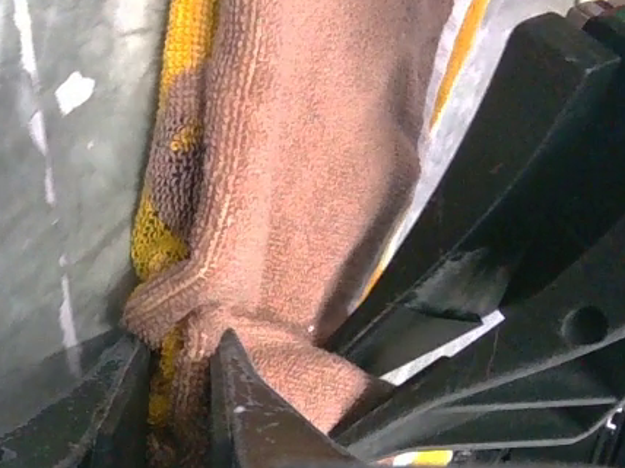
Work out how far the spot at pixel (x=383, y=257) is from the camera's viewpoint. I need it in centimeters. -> Approx. 20.6 cm
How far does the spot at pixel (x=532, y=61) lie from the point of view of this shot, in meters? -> Approx. 0.148 m
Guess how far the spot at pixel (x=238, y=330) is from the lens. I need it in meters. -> Approx. 0.148 m
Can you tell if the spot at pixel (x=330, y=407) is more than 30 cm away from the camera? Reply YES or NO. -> NO
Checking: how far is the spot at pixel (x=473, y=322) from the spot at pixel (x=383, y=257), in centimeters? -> Approx. 3.5 cm
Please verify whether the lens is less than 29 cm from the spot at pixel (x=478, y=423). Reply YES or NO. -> YES
